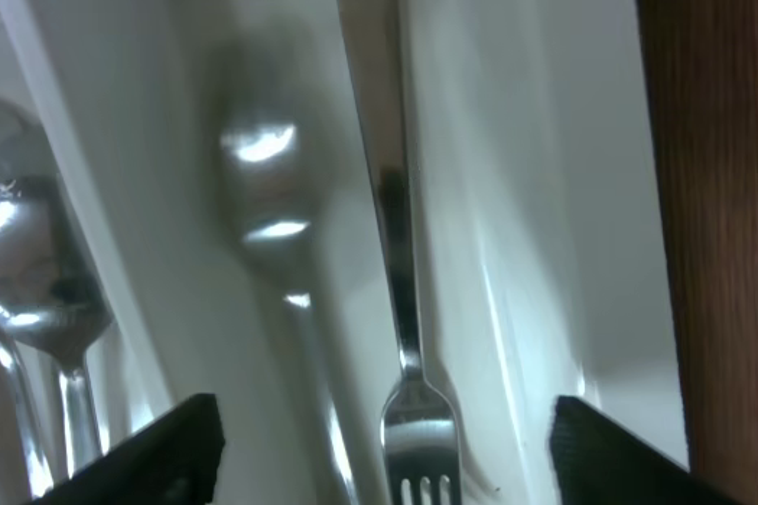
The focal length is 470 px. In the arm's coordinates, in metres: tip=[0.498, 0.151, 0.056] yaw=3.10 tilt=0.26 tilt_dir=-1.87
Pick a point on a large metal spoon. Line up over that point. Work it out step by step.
Large metal spoon: pixel (33, 277)
Spot straight below the gripper: (369, 322)
Gap right in the picture ≈ -0.100 m
Gap up in the picture ≈ 0.017 m
Picture right, in the arm's axes = (cos(yaw), sin(yaw)) = (cos(3.10), sin(3.10)) = (-0.999, 0.042)
Picture up, in the arm's axes = (-sin(yaw), cos(yaw)) = (-0.042, -0.999)
Move = gap right × picture right + gap up × picture up = -0.100 × (-0.999, 0.042) + 0.017 × (-0.042, -0.999) = (0.099, -0.021) m
New position = tip + move = (0.498, 0.151) + (0.099, -0.021) = (0.597, 0.130) m
Length of the move = √(0.099² + (-0.021)²) = 0.101 m
Lined up before the move (within 0.02 m)? 0.101 ≥ 0.02, so no
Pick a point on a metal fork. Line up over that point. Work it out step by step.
Metal fork: pixel (419, 430)
Spot straight below the gripper: (369, 322)
Gap right in the picture ≈ 0.017 m
Gap up in the picture ≈ -0.039 m
Picture right, in the arm's axes = (cos(yaw), sin(yaw)) = (cos(3.10), sin(3.10)) = (-0.999, 0.042)
Picture up, in the arm's axes = (-sin(yaw), cos(yaw)) = (-0.042, -0.999)
Move = gap right × picture right + gap up × picture up = 0.017 × (-0.999, 0.042) + (-0.039) × (-0.042, -0.999) = (-0.015, 0.040) m
New position = tip + move = (0.498, 0.151) + (-0.015, 0.040) = (0.483, 0.191) m
Length of the move = √((-0.015)² + 0.040²) = 0.043 m
Lined up before the move (within 0.02 m)? 0.043 ≥ 0.02, so no
